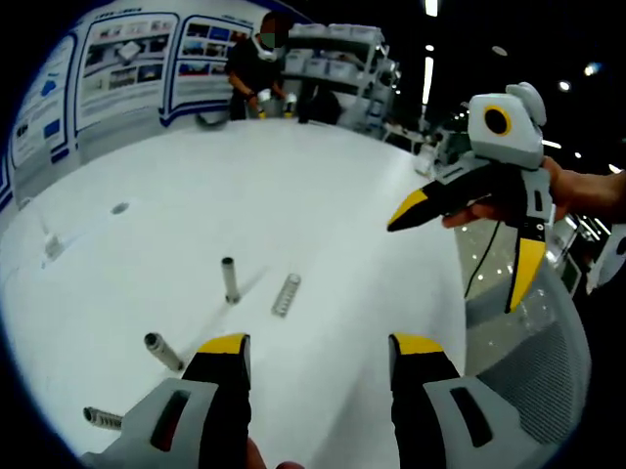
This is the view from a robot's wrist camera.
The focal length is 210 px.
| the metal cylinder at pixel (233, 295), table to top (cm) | 5.7 |
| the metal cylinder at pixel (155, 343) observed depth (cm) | 9.5 |
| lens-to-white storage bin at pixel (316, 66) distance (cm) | 182.9 |
